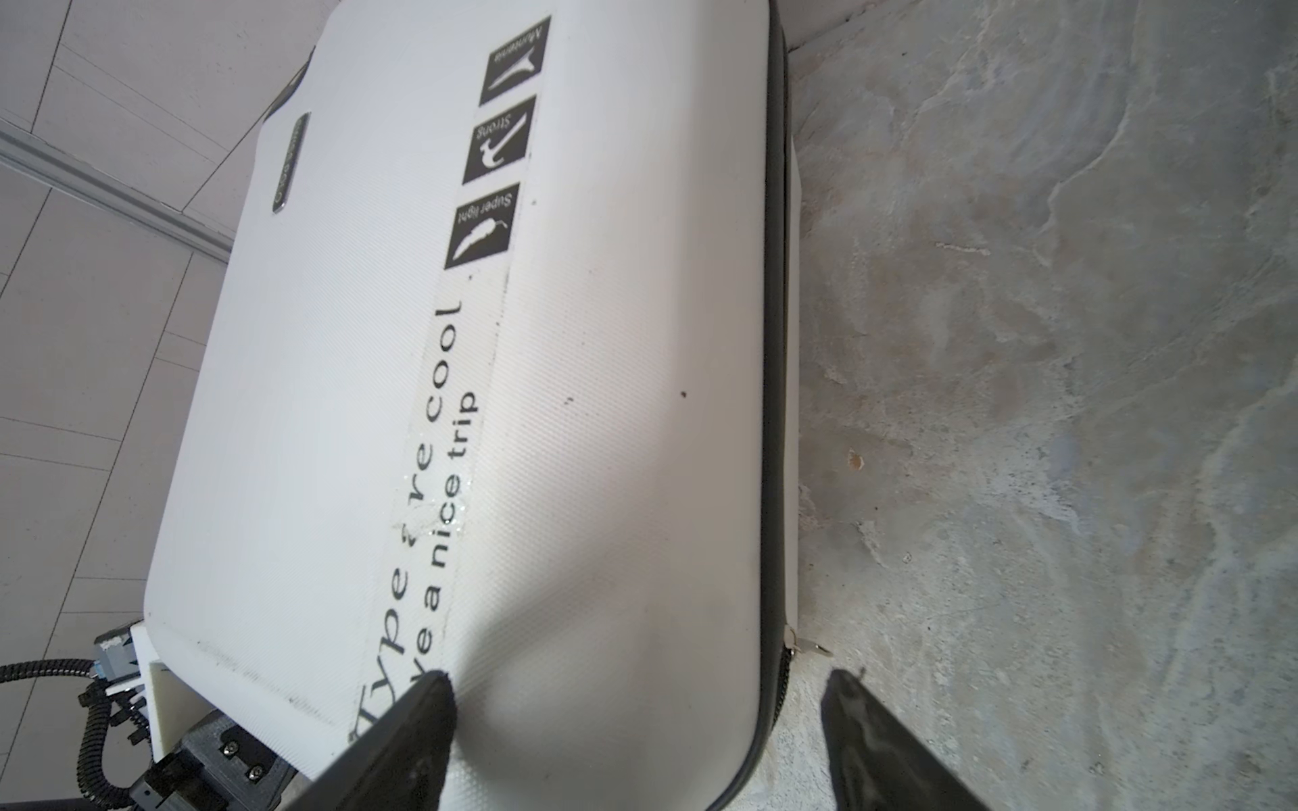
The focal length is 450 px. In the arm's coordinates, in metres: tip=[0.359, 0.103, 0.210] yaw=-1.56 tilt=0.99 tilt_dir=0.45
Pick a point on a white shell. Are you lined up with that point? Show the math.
White shell: pixel (562, 421)
Going straight down, the gripper lands at: (819, 658)
Gap right in the image ≈ -0.005 m
Gap up in the image ≈ 0.054 m
Image right, in the arm's axes = (cos(yaw), sin(yaw)) = (cos(-1.56), sin(-1.56)) = (0.011, -1.000)
Image up, in the arm's axes = (-sin(yaw), cos(yaw)) = (1.000, 0.011)
Move = gap right × image right + gap up × image up = -0.005 × (0.011, -1.000) + 0.054 × (1.000, 0.011) = (0.054, 0.006) m
Goal = tip + move = (0.359, 0.103) + (0.054, 0.006) = (0.413, 0.109) m
Length of the move = √(0.054² + 0.006²) = 0.054 m
Lined up (within 0.02 m)? 0.054 ≥ 0.02, so no
